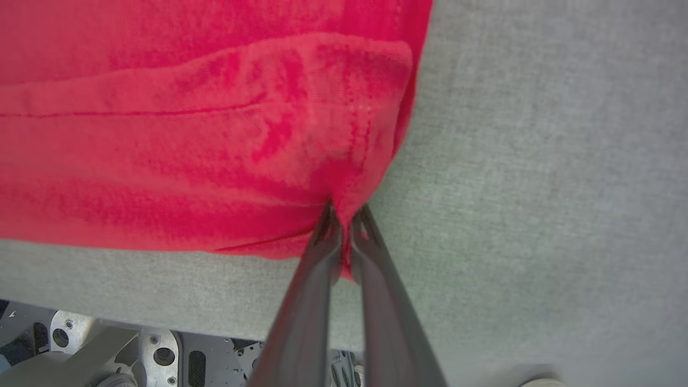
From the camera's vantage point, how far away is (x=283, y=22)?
8.1cm

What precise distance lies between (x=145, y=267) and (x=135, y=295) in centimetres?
1.7

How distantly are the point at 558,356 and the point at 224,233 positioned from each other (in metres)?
0.164

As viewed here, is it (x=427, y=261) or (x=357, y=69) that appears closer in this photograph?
(x=357, y=69)

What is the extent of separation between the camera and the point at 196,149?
9.0 centimetres

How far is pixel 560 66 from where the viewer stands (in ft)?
0.278

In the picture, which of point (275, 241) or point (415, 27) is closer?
point (415, 27)

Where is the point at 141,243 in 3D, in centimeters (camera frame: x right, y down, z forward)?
(-7.9, 2.0, 10.2)

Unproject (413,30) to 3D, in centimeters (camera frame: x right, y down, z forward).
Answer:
(2.2, -5.0, 8.0)

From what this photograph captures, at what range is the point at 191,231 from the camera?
0.100 metres

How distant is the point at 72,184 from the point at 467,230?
0.149 m

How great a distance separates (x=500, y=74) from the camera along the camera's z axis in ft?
0.278

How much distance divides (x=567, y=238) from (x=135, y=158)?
0.164m

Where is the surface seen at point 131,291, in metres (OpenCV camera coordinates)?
(-0.091, 0.043, 0.111)

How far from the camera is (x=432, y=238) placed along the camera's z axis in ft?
0.326

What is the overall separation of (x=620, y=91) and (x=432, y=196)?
0.076 meters

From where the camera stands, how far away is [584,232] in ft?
0.331

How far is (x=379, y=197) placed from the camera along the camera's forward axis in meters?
0.094

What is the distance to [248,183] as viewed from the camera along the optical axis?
0.093 metres

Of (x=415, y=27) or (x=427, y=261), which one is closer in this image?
(x=415, y=27)

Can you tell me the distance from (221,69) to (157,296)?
0.098 m
